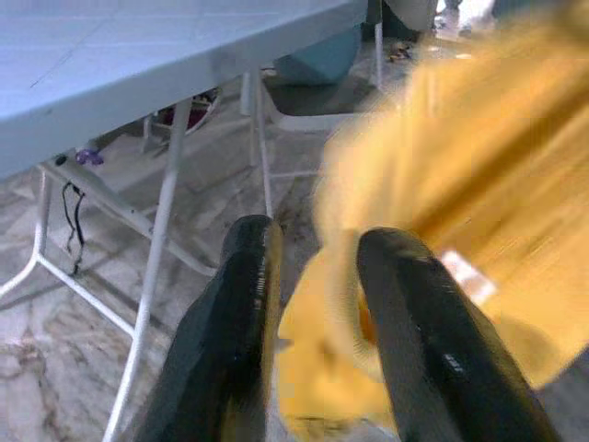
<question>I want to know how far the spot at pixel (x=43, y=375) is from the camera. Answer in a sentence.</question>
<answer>Measured from the camera, the spot at pixel (x=43, y=375) is 87.9 cm away.</answer>
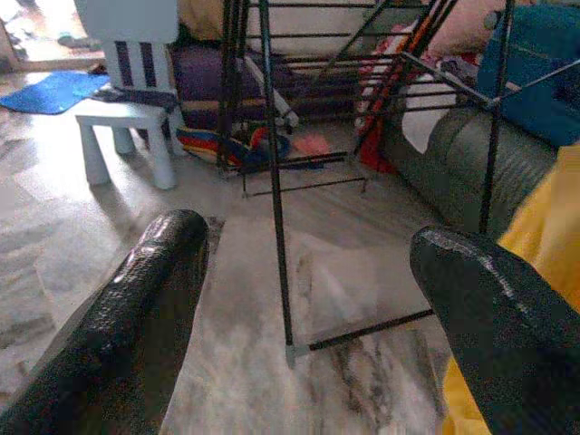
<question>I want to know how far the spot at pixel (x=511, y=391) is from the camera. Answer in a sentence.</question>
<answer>Measured from the camera, the spot at pixel (x=511, y=391) is 6.4 cm away.</answer>
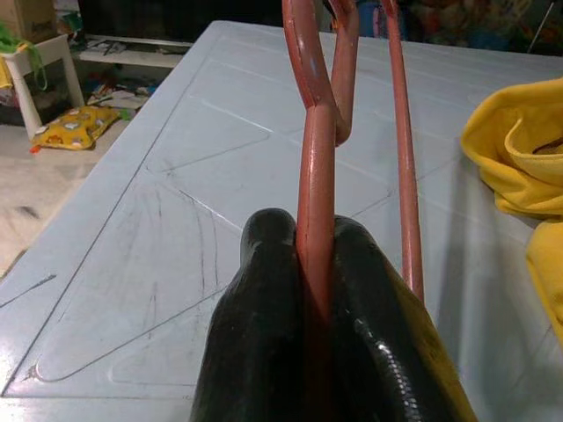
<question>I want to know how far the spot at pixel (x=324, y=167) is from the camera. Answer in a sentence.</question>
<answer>Measured from the camera, the spot at pixel (x=324, y=167) is 8.4 cm away.</answer>
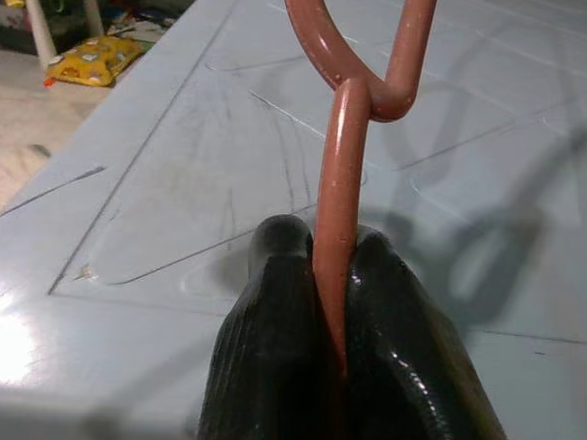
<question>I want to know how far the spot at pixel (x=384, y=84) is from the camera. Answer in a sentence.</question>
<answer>Measured from the camera, the spot at pixel (x=384, y=84) is 9.0 cm away.</answer>
